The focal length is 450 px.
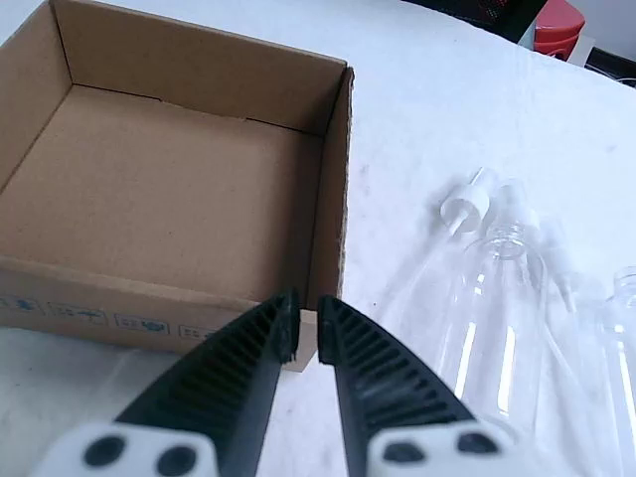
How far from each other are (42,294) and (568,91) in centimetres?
45.4

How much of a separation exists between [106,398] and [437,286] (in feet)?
0.595

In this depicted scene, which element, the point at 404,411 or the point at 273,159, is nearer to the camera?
the point at 404,411

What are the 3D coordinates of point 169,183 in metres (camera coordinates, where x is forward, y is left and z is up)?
(0.273, 0.096, 0.034)

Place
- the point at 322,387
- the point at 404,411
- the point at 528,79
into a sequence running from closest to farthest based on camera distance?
the point at 404,411, the point at 322,387, the point at 528,79

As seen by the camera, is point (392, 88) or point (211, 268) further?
point (392, 88)

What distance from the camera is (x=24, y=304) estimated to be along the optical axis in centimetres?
17.6

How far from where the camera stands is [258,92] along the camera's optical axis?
29.6 cm

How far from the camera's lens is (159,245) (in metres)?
0.249

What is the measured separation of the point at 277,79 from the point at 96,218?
137 millimetres

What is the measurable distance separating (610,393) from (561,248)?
9.6 centimetres

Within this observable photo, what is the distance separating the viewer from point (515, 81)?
420 millimetres

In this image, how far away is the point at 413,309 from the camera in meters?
0.253

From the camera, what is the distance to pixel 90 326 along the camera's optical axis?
191 mm

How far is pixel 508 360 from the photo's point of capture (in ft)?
0.807

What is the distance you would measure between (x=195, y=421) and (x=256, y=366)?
20 mm

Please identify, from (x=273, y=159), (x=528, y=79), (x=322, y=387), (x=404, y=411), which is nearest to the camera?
(x=404, y=411)

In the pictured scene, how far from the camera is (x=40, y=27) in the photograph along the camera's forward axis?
0.823ft

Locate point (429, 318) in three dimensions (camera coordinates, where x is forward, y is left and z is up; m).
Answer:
(0.253, -0.058, -0.045)

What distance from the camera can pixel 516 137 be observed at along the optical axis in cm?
37.1

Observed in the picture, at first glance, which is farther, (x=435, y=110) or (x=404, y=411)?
(x=435, y=110)

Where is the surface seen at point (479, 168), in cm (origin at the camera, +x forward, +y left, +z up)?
(33.9, -11.5, 5.3)

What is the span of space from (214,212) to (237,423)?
0.196 metres
